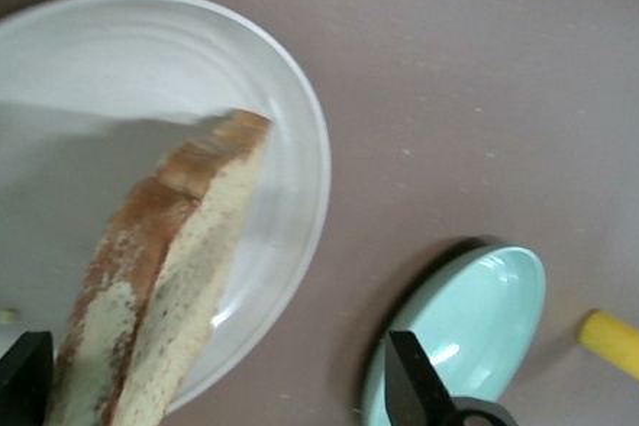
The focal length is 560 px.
Question: Operator question: is the bread slice at pixel x=144, y=312 to the gripper's left in this view? (yes/no)
Answer: yes

